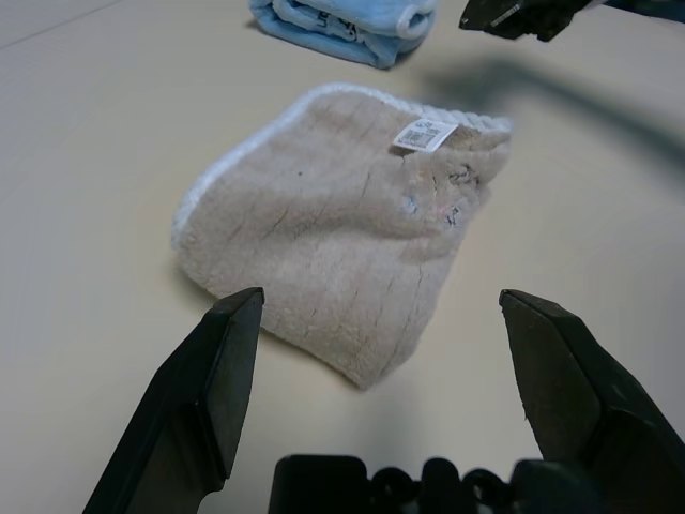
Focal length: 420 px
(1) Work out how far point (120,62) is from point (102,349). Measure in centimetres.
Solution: Roughly 27.6 cm
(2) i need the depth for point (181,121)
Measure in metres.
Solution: Roughly 0.319 m
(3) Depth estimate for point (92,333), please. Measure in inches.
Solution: Roughly 8.2 in
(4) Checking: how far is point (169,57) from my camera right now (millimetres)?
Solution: Roughly 374 mm
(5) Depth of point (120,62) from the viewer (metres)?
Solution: Roughly 0.362 m
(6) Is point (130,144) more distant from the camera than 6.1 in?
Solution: Yep
